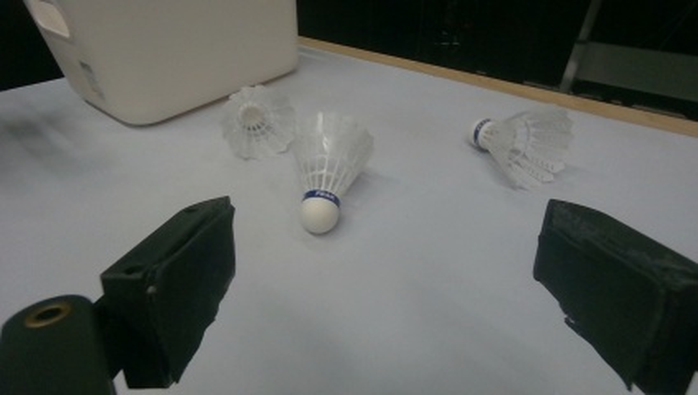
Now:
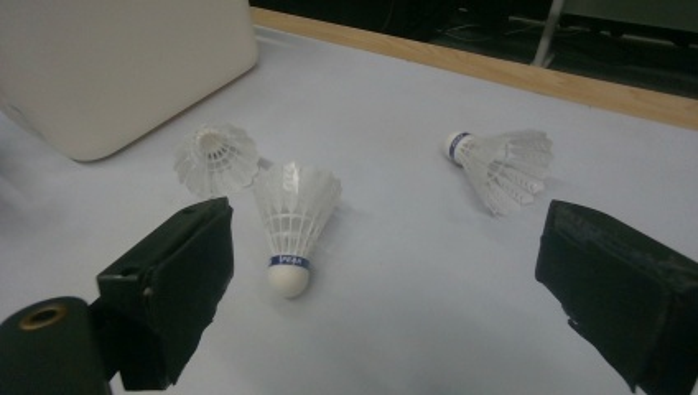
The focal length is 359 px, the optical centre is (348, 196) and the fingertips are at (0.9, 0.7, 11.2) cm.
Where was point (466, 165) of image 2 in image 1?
[489, 148]
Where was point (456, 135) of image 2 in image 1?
[479, 123]
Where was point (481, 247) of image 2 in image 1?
[504, 212]
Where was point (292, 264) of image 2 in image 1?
[326, 198]
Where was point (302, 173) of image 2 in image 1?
[341, 121]
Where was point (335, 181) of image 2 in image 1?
[369, 137]
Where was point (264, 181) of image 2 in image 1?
[304, 128]
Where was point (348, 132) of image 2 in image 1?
[378, 121]
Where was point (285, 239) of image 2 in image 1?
[320, 177]
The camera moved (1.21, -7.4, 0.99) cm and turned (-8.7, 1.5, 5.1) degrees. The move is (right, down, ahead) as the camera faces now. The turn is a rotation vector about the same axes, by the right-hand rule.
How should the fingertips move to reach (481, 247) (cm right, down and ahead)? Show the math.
In image 1: (504, 212)
Lens distortion: small
With the camera's turn undone = (504, 212) rotated by (8.7, -1.5, -5.1) degrees = (492, 144)
Shift in y = 144 − 247 = -103 px
Pixels from centre = 144 − 196 = -52 px
Depth = (focal length × move down − pixels from centre × move ahead) / shift = (359 × (-7.4) − (-52) × 0.99) / (-103) = (-2656.6 − (-51.48)) / (-103) = -2605.12 / (-103) = 25.3 cm
Right of the camera = (x − centre x) × depth / focal length = (481 − 348) × 25.3 / 359 = 9.4 cm
Down from the camera = (y − centre y) × depth / focal length = (247 − 196) × 25.3 / 359 = 3.6 cm
From the fingertips = (right, down, depth) − fingertips = (9.4, 3.6, 25.3) − (0.9, 0.7, 11.2) = (8.5, 2.9, 14.1) cm
Between the fingers? no
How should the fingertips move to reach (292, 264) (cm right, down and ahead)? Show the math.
In image 1: (326, 198)
Lens distortion: small
With the camera's turn undone = (326, 198) rotated by (8.7, -1.5, -5.1) degrees = (314, 146)
Shift in y = 146 − 264 = -118 px
Pixels from centre = 146 − 196 = -50 px
Depth = (focal length × move down − pixels from centre × move ahead) / shift = (359 × (-7.4) − (-50) × 0.99) / (-118) = (-2656.6 − (-49.5)) / (-118) = -2607.1 / (-118) = 22.1 cm
Right of the camera = (x − centre x) × depth / focal length = (292 − 348) × 22.1 / 359 = -3.4 cm
Down from the camera = (y − centre y) × depth / focal length = (264 − 196) × 22.1 / 359 = 4.2 cm
From the fingertips = (right, down, depth) − fingertips = (-3.4, 4.2, 22.1) − (0.9, 0.7, 11.2) = (-4.3, 3.5, 10.9) cm
Between the fingers? no
